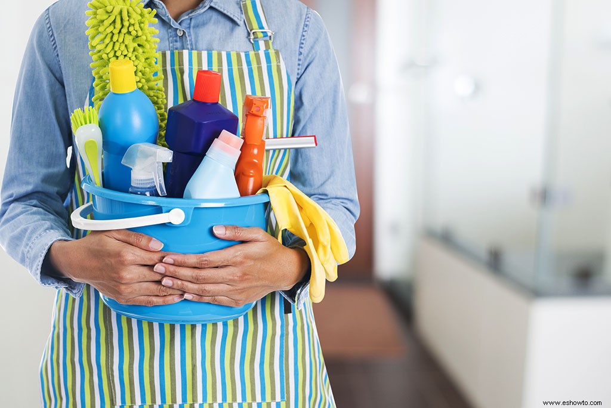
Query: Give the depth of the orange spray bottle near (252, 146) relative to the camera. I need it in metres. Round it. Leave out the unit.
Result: 1.11
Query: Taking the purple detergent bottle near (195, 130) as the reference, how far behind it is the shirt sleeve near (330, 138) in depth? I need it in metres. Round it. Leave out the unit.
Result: 0.28
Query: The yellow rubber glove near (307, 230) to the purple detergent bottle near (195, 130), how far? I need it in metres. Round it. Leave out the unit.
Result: 0.23
